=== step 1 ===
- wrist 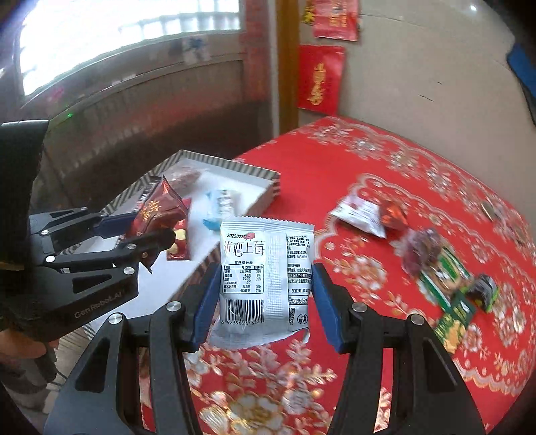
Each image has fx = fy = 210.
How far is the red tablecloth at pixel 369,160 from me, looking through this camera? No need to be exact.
Around 39 cm.
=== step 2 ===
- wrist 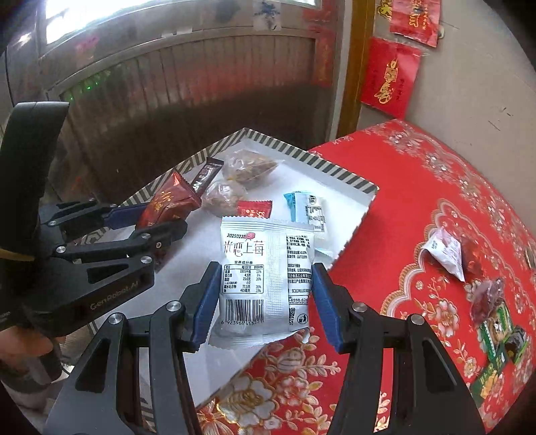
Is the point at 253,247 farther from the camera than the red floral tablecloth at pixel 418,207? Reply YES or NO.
NO
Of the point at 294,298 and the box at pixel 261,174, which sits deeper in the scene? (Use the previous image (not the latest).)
The box at pixel 261,174, it's more distant.
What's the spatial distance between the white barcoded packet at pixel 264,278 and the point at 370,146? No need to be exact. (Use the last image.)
They're about 36 cm apart.
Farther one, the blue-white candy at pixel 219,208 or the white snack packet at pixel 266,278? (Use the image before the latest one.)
The farther one is the blue-white candy.
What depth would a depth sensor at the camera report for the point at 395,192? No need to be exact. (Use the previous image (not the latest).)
Around 32 cm.
